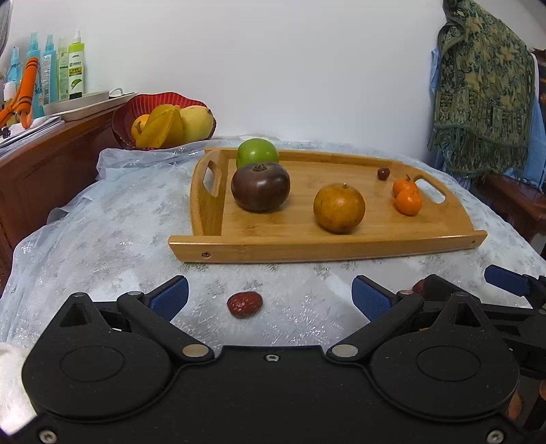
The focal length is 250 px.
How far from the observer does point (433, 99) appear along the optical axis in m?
0.684

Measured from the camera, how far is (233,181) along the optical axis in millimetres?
275

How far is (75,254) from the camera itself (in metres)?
0.214

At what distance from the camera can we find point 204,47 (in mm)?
564

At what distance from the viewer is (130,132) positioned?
42.9cm

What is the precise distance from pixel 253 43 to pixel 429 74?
583 millimetres

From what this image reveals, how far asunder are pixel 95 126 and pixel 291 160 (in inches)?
15.08

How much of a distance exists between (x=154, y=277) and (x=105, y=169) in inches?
9.92

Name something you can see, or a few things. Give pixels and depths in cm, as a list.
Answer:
- red date (245, 305): 17.5 cm
- tabletop (102, 222): 26.4 cm
- wooden tray (324, 248): 22.2 cm

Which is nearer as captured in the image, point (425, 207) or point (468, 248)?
point (468, 248)

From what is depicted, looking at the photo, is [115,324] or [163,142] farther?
[163,142]

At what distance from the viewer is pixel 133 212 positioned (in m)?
0.282

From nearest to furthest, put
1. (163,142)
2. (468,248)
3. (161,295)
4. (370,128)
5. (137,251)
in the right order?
(161,295)
(137,251)
(468,248)
(163,142)
(370,128)

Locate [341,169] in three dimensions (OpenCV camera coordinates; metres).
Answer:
(0.119, -0.080, 0.425)

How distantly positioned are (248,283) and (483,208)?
20.36 inches

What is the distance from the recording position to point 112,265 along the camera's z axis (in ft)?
0.684

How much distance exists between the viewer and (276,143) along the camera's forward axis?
2.062ft

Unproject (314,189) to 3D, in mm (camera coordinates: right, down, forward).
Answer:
(58, -37, 346)
